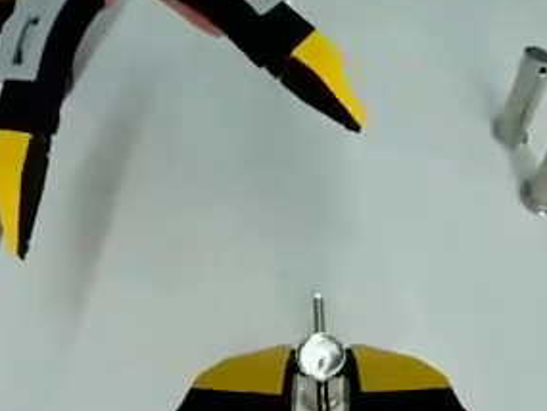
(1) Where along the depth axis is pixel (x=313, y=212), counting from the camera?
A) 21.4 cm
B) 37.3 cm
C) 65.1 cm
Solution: A
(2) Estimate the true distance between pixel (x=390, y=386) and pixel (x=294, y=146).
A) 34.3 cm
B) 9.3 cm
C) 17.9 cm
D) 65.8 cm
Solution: C
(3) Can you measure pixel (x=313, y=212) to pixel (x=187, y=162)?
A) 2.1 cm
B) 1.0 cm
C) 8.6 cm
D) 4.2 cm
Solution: C
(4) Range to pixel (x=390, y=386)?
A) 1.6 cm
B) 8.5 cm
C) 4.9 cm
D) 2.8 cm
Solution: B
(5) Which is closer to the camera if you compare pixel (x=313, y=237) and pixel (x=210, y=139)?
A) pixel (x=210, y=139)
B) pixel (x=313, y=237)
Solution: B
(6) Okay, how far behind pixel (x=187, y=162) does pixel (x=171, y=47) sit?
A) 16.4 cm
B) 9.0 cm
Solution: B
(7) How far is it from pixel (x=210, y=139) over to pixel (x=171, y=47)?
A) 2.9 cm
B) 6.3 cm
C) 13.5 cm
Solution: C
